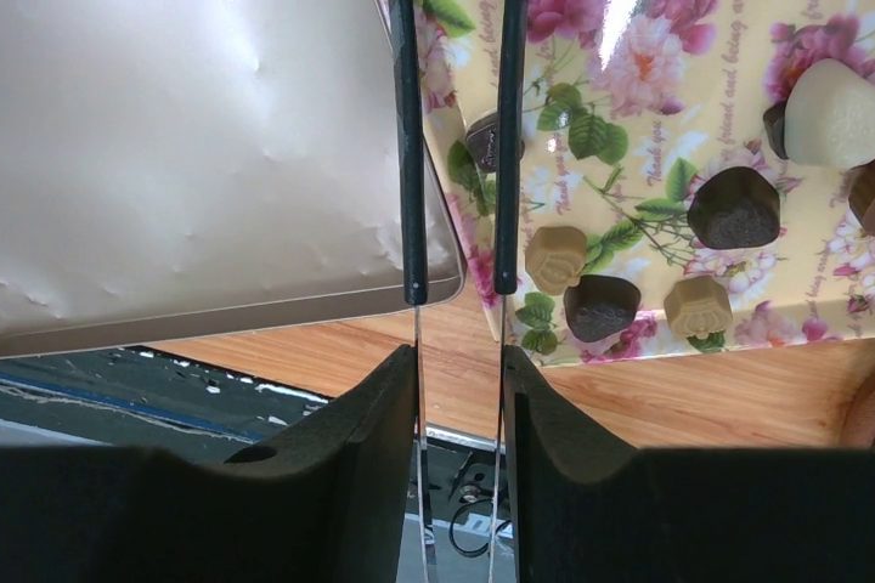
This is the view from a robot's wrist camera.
[request] Hit the chocolate at [734, 209] from its right side, as seen in the image: would it move toward the picture's middle?
[reply] Yes.
[request] Suppose a hand presses on the camera-view right side of the chocolate at [734, 209] and shoves it sideways; will the chocolate at [734, 209] go away from the gripper or toward the gripper?
[reply] Toward the gripper.
